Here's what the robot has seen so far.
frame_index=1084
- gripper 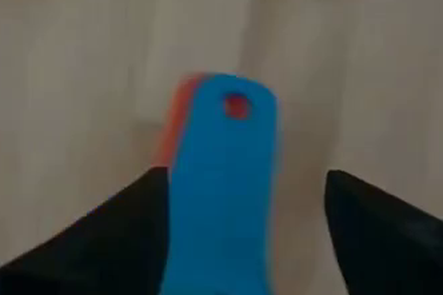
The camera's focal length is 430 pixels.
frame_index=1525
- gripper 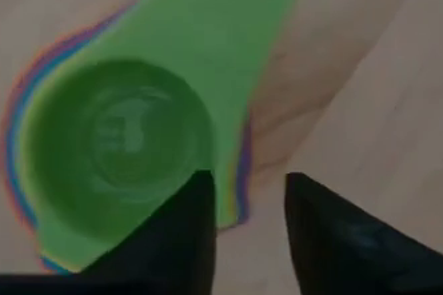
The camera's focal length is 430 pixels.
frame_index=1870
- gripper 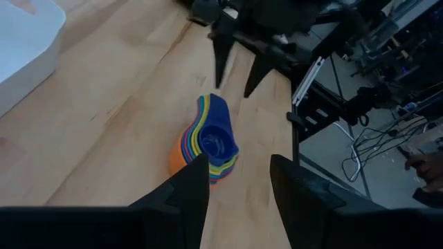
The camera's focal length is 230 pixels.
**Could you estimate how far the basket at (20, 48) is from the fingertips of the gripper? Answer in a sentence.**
The straight-line distance between the gripper tips and the basket at (20, 48) is 33.4 centimeters.

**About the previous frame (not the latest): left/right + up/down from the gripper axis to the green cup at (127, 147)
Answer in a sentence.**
Lining the jaws up with the green cup at (127, 147) requires a translation of 3.8 centimeters to the left and 0.2 centimeters up.

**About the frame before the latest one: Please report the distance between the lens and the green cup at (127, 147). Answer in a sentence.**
The camera sees the green cup at (127, 147) at a depth of 13.2 centimeters.

